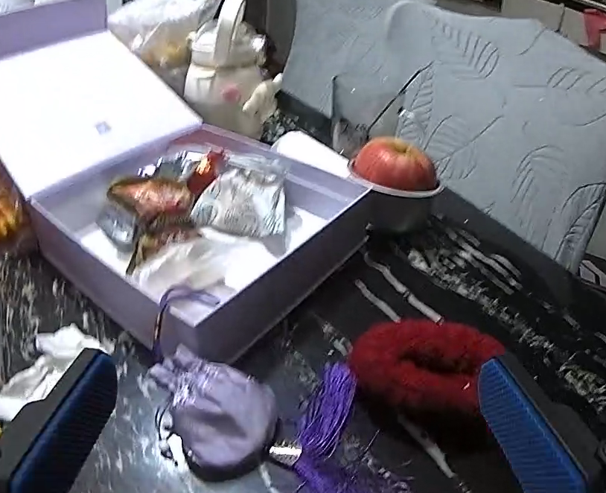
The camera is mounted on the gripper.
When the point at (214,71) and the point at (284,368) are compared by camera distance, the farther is the point at (214,71).
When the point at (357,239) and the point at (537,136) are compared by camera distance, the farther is the point at (537,136).
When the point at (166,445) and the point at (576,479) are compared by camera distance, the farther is the point at (166,445).
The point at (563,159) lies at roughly 54 cm from the camera.
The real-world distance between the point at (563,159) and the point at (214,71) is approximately 47 cm.
